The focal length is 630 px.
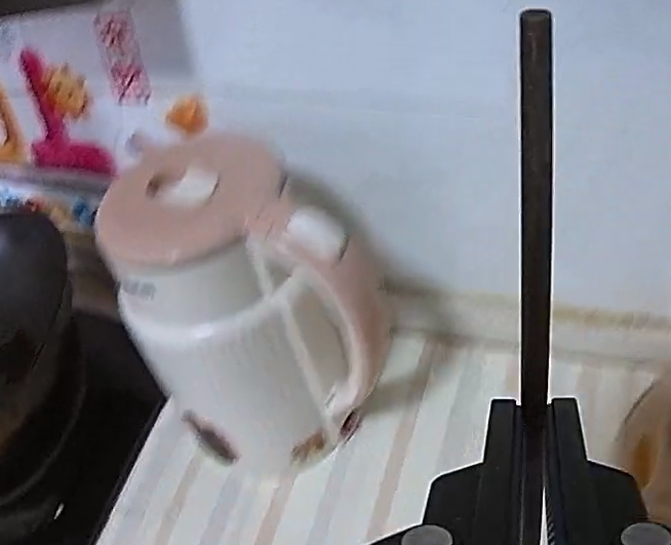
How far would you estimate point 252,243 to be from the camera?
33.2 cm

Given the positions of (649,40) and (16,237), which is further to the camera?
(16,237)

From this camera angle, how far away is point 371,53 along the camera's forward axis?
371 millimetres

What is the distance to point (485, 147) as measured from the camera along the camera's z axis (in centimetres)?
38.8

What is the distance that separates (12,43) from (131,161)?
0.16 metres

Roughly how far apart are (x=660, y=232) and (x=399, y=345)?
23.5cm

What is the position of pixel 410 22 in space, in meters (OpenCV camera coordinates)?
(0.038, -0.146, 0.345)

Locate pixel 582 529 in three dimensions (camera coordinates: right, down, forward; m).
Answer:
(0.032, 0.036, 0.076)

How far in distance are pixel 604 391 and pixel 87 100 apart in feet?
1.61

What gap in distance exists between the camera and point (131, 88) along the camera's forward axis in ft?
1.53

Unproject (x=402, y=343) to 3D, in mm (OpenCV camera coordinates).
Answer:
(56, 59, 525)

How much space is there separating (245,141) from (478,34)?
0.15m

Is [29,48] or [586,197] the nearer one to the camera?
[586,197]

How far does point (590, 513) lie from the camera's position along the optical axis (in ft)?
0.26

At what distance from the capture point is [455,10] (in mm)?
329

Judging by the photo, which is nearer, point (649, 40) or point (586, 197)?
point (649, 40)

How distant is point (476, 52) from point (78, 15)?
1.027 feet

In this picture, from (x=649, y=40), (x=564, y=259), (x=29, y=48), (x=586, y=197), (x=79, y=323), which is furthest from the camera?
(x=79, y=323)

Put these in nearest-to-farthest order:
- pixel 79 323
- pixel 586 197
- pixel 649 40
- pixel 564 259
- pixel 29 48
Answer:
pixel 649 40
pixel 586 197
pixel 564 259
pixel 29 48
pixel 79 323

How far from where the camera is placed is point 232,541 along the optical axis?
427 millimetres

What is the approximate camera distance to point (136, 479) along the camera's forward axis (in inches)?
18.65

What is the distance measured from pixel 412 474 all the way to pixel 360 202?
20.3 centimetres

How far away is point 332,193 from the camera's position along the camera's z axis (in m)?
0.47
